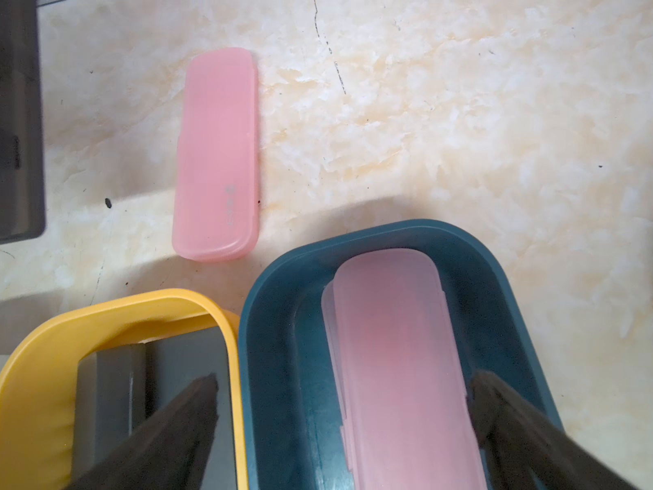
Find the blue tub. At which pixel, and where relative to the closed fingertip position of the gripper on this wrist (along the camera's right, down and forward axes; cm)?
(273, 323), offset (-4.9, 0.4, 11.3)

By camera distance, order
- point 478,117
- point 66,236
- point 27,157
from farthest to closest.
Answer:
point 66,236 > point 478,117 > point 27,157

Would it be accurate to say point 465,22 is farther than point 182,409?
Yes

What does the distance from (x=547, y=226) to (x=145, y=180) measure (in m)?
0.395

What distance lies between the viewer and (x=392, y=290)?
19.5cm

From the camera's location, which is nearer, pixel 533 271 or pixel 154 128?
pixel 533 271

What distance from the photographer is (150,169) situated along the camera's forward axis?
1.000 ft

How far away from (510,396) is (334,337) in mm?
139

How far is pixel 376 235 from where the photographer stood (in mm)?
182

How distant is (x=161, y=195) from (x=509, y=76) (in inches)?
14.92

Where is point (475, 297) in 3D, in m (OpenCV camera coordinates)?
(0.105, 0.034, 0.188)

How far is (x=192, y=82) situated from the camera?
309mm

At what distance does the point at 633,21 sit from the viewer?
26.8cm

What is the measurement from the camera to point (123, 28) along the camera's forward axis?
1.220 ft

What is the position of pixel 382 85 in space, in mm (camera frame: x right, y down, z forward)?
(61, -159, 290)

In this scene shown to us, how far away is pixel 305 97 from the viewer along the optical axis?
0.301 metres

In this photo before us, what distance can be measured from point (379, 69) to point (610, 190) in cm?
24.3

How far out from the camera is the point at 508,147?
0.252 meters
